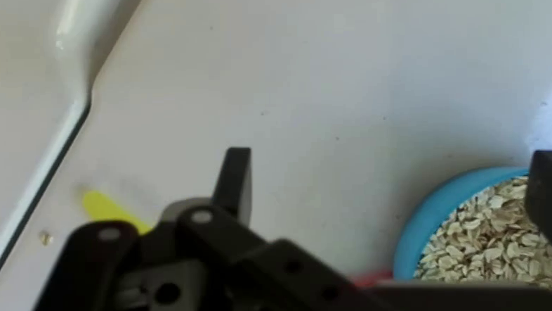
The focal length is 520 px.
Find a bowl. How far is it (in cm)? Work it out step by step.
Pixel: (422, 226)
Edges: (394, 261), (497, 167)
Apparent span = √((497 − 394)² + (261 − 167)²) = 139 px
Real span ≈ 6.4 cm
Distance from the camera = focal length × real span ÷ apparent span = 520 × 6.4 ÷ 139 = 23.9 cm
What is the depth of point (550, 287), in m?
0.260
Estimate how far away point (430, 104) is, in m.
0.256
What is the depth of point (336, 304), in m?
0.082
